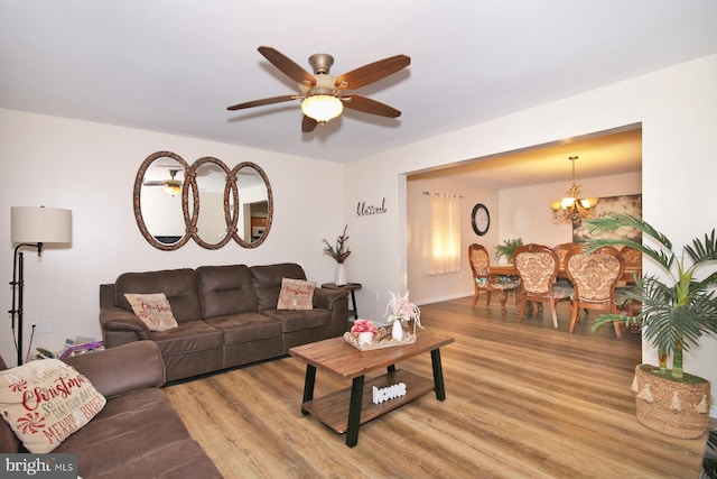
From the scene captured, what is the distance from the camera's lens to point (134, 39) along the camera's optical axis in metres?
2.14

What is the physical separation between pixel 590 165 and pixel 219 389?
6.39 metres

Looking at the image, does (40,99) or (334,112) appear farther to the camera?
(40,99)

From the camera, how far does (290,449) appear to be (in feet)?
6.80

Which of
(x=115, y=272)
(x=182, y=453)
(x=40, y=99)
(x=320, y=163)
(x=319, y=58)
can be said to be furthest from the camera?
(x=320, y=163)

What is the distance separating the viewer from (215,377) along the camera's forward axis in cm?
320

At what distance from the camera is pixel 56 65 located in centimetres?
244

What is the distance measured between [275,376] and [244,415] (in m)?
0.74

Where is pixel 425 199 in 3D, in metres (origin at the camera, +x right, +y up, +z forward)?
(1.26, 0.76, 6.54)

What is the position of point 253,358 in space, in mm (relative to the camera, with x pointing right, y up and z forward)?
(-1041, -1180, 3434)

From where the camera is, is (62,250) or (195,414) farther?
(62,250)

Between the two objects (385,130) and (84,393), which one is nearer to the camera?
(84,393)

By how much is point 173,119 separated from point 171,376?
8.15ft

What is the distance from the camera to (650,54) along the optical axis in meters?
2.40

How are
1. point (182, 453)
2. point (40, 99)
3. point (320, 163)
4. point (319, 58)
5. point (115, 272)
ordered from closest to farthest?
point (182, 453), point (319, 58), point (40, 99), point (115, 272), point (320, 163)

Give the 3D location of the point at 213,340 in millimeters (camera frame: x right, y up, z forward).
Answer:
(-1344, -934, 3201)

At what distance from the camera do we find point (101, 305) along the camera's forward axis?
11.3 ft

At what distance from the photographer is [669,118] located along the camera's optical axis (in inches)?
102

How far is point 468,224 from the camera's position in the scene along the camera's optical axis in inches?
300

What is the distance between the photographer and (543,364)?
341 cm

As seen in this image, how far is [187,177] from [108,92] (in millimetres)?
1352

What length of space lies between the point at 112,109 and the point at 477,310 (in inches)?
226

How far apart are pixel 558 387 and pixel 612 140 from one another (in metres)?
3.28
